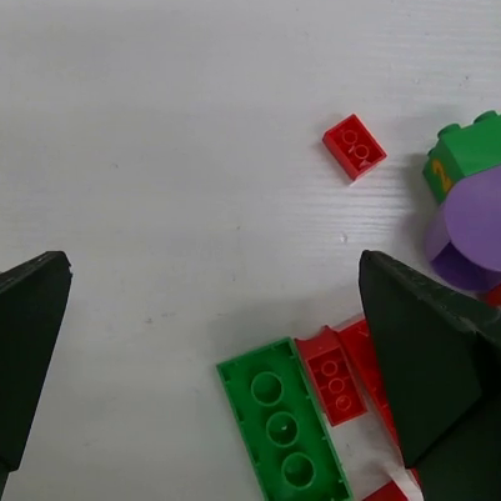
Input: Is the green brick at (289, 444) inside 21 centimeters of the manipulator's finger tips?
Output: yes
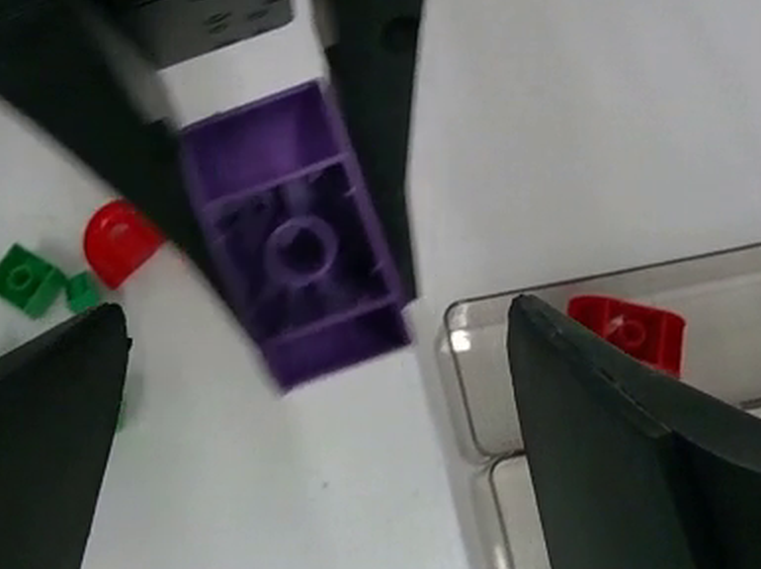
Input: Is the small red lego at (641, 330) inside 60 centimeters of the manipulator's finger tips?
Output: yes
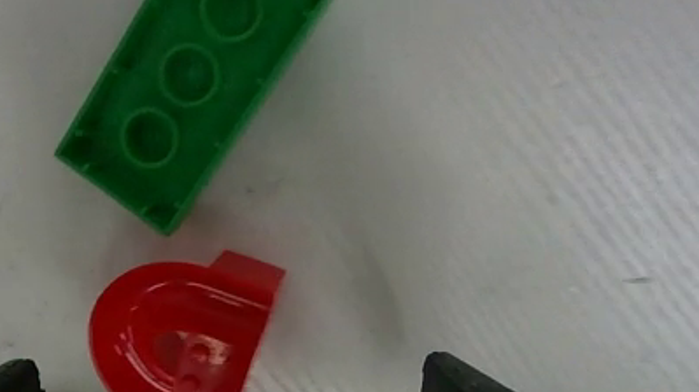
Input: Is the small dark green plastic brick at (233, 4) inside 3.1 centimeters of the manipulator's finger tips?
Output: no
